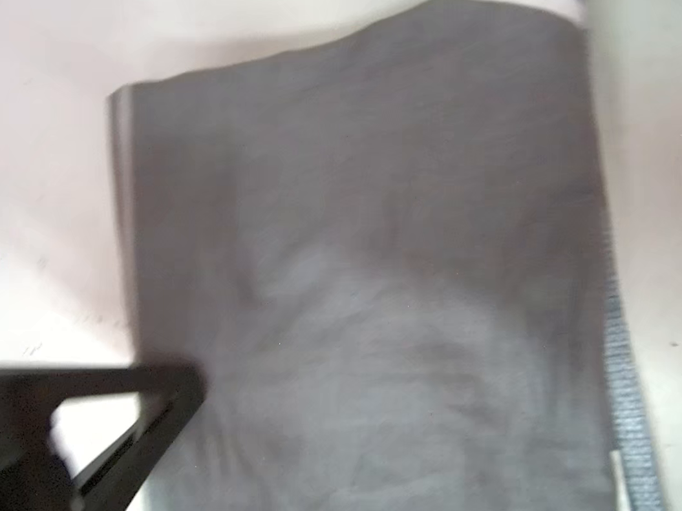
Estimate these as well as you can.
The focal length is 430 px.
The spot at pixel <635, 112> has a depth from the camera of 0.186 m.
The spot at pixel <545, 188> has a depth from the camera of 0.175 m.
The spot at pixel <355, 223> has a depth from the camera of 0.189 m.
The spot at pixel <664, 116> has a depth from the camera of 0.184 m.
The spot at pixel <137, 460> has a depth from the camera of 0.154 m.
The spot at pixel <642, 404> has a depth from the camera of 0.176 m.
